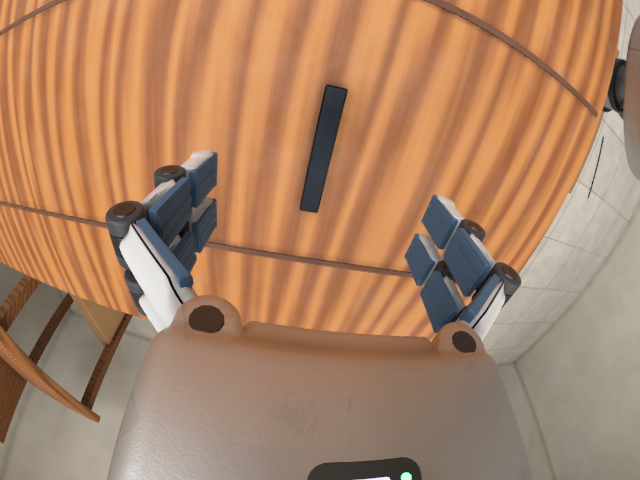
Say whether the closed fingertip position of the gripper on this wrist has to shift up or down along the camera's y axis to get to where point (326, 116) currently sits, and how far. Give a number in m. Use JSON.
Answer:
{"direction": "up", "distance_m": 0.091}

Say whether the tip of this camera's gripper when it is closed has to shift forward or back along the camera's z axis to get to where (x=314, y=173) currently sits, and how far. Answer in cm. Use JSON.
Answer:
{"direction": "forward", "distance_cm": 10.2}

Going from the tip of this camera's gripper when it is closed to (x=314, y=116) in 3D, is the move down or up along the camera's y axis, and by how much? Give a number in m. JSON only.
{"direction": "up", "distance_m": 0.095}

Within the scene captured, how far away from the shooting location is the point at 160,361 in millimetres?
38

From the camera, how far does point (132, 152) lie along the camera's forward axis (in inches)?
9.18

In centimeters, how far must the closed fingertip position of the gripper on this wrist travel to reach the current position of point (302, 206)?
12.6

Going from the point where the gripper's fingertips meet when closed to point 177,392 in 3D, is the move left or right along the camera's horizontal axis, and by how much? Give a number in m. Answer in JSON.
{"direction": "left", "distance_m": 0.025}

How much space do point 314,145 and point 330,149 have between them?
15 mm

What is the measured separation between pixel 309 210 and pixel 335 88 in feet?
0.411

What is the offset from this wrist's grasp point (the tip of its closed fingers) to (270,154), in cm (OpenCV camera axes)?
(-4.9, -6.5, 9.8)

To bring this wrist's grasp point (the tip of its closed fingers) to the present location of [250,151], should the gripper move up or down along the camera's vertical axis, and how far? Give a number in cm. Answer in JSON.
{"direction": "up", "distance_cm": 6.9}

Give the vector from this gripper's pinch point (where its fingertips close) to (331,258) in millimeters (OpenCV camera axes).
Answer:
(13, 40, 176)

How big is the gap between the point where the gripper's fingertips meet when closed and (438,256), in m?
0.072

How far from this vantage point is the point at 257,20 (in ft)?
0.554

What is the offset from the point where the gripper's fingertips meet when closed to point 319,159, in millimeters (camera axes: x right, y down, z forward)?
(-2, -58, 94)

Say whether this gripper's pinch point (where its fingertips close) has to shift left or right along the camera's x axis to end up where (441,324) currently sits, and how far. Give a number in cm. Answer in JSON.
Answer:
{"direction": "right", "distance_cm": 5.8}

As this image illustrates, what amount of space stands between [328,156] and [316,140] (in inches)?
0.76

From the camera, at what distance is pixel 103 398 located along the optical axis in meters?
1.360

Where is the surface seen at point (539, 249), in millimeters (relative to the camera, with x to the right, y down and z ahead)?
(1510, 65, 1390)

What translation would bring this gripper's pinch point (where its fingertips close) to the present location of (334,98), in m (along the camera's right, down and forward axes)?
(0.012, -0.105, 0.060)
